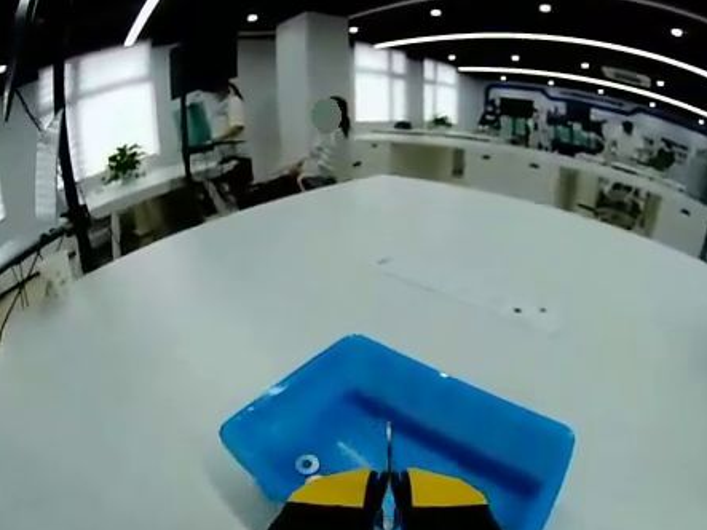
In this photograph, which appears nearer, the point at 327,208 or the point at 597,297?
the point at 597,297

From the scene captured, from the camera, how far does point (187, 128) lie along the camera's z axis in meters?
1.538

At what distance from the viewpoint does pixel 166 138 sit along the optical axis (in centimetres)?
367.6

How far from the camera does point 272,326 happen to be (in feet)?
1.125

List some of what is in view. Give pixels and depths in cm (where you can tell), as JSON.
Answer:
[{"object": "washer", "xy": [305, 463], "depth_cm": 19.1}, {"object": "blue container", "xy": [511, 450], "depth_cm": 16.5}, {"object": "tweezers", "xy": [387, 454]}]

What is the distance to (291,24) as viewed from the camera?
334.9 centimetres

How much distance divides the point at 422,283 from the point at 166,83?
180.62 inches

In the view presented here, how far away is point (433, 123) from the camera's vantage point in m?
5.245

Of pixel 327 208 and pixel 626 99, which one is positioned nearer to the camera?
pixel 327 208

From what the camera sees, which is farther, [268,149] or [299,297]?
[268,149]

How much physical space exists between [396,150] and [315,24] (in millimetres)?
2034

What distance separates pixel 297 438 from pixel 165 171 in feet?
9.170

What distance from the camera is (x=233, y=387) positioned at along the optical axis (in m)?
0.262

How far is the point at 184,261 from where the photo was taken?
0.532m

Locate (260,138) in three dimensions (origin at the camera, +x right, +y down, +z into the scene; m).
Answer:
(-1.339, -1.834, 4.493)

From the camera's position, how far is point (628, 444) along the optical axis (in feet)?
0.542

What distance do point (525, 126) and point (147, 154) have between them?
5398 mm

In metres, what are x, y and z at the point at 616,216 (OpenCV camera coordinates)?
(3.204, -0.726, 3.229)
